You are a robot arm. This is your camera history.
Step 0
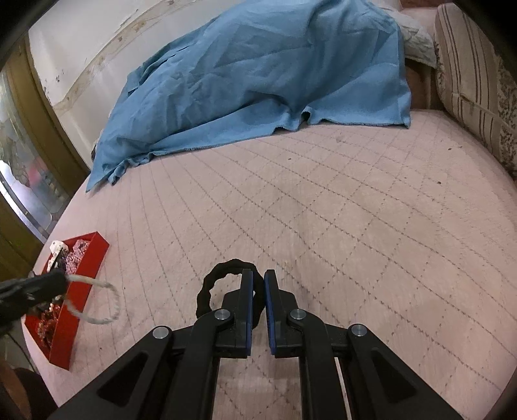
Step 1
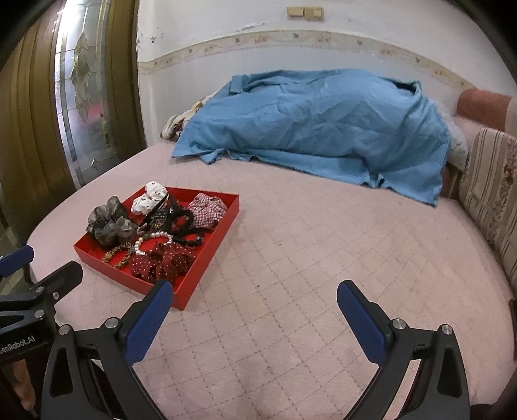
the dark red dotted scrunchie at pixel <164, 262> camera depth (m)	0.225
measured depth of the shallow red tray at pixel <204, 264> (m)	0.262
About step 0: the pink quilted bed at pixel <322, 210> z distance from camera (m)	0.197
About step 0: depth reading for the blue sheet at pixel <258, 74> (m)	0.316
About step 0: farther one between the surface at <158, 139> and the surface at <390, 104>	surface at <158, 139>
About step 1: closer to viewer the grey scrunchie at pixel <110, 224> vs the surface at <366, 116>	grey scrunchie at pixel <110, 224>
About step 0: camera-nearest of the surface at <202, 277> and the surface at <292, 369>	surface at <292, 369>
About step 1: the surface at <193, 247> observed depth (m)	0.291
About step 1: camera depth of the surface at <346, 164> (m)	0.551
